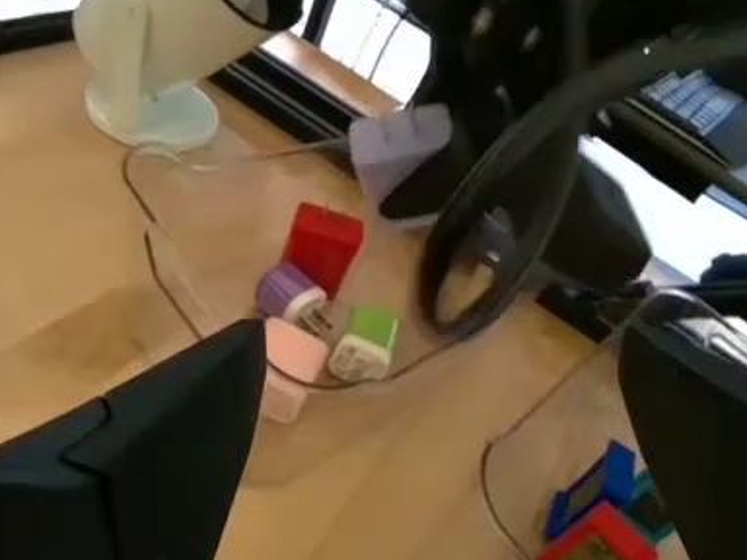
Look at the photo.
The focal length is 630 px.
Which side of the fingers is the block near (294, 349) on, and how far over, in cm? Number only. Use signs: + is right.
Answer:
-6.0
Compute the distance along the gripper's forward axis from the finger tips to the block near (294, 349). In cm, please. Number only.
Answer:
21.9
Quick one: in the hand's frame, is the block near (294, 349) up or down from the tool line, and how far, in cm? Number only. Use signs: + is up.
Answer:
-12.5
